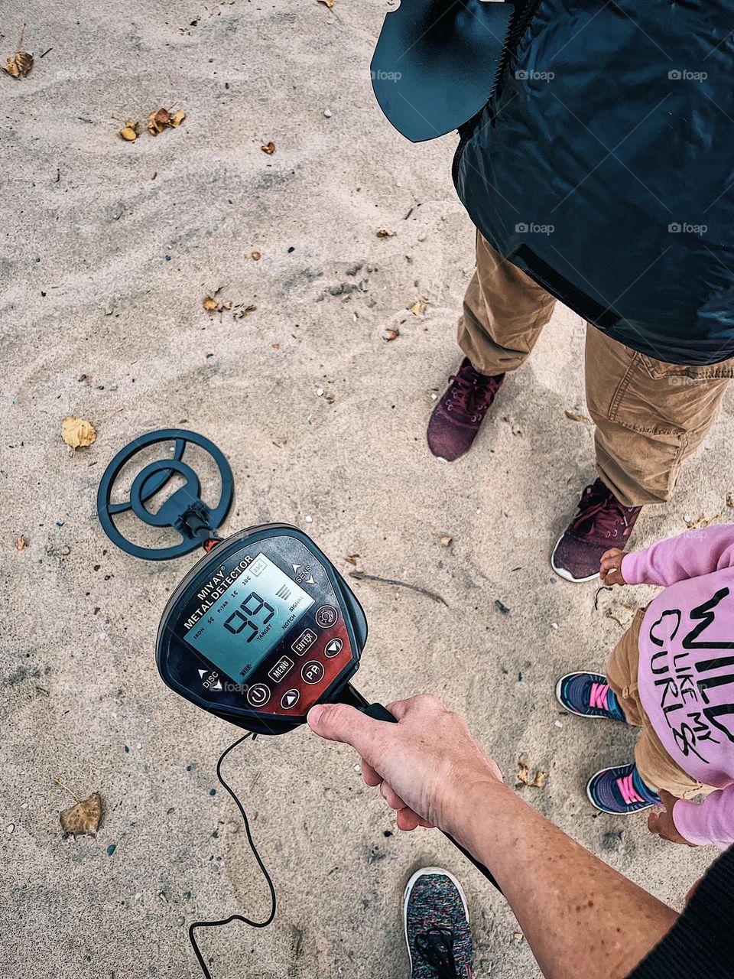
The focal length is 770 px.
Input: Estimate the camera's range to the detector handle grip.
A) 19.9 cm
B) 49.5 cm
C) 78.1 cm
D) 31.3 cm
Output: B
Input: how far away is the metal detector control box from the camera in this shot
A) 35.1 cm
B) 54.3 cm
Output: B
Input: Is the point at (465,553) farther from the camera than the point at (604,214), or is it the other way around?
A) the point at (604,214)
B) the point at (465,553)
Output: B
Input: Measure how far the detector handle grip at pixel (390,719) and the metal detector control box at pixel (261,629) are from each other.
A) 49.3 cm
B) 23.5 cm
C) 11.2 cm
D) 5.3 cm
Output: C
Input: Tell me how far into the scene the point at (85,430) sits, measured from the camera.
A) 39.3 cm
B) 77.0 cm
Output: B
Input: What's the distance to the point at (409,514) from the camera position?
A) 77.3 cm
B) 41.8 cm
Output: A
